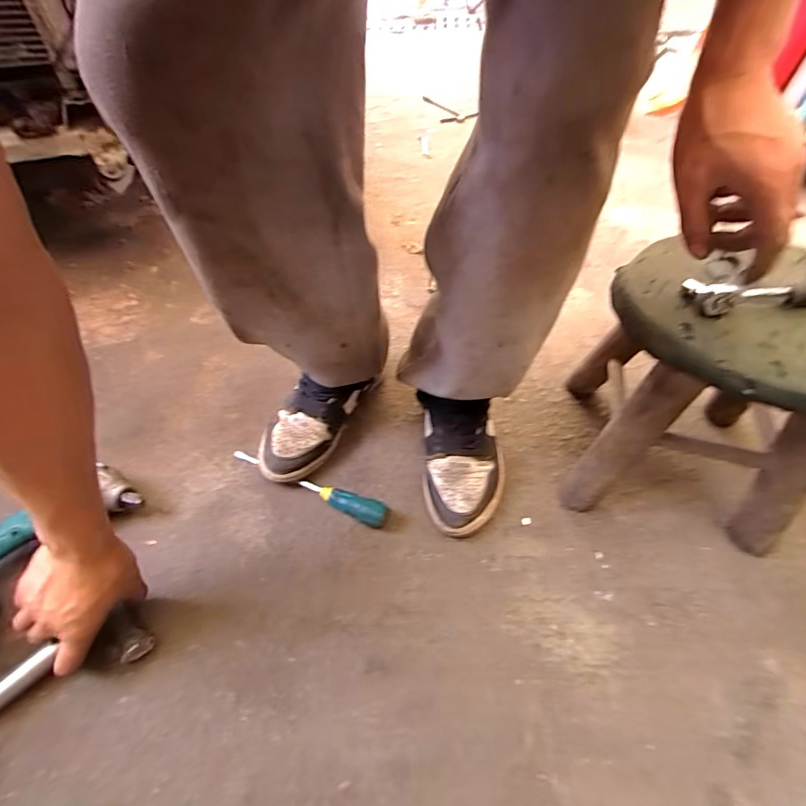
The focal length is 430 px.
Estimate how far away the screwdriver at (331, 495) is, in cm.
57.5
